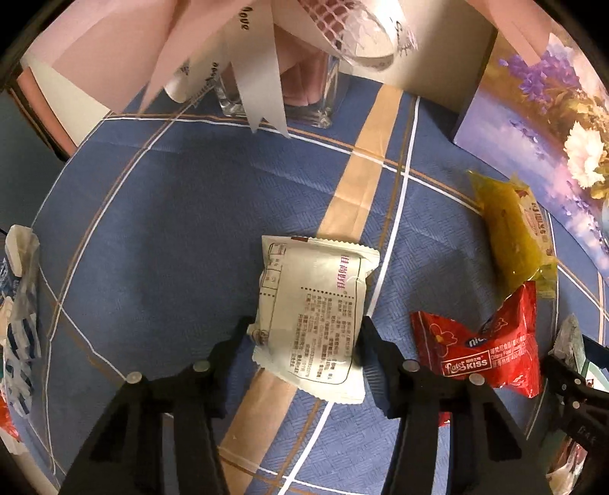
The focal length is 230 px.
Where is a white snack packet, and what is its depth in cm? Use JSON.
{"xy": [305, 330], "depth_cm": 10.4}
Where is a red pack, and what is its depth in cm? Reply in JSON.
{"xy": [451, 353], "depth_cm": 9.3}
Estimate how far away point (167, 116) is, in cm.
19.7
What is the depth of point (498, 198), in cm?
12.1
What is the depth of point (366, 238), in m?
0.14
